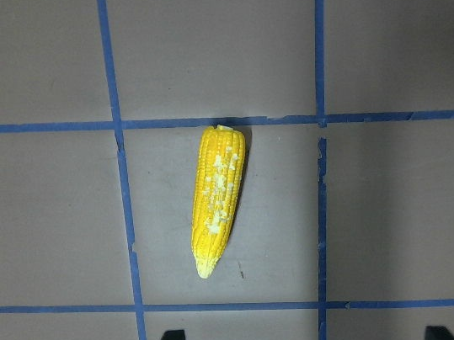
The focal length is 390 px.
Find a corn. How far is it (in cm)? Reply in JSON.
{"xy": [221, 151], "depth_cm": 42.0}
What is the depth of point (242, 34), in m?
0.433
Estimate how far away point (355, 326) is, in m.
0.516
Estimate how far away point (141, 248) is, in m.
0.498
